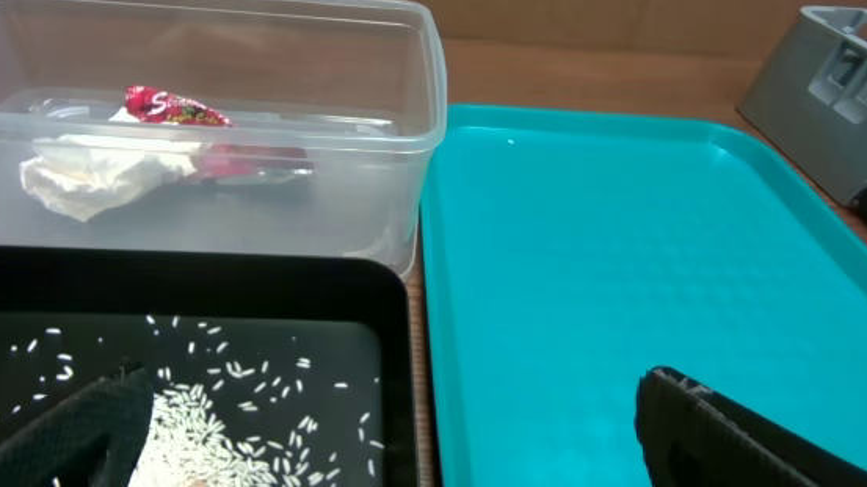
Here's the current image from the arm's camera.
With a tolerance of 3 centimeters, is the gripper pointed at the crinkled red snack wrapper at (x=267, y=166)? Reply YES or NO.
NO
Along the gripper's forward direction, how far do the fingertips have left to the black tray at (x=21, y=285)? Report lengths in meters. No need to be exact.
approx. 0.14 meters
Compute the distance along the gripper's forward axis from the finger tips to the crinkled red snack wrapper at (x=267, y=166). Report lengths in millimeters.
approx. 157 millimeters
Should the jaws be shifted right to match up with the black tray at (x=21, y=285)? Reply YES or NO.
NO
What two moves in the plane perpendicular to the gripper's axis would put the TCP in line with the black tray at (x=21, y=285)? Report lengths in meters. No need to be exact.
left by 0.19 meters / down by 0.07 meters
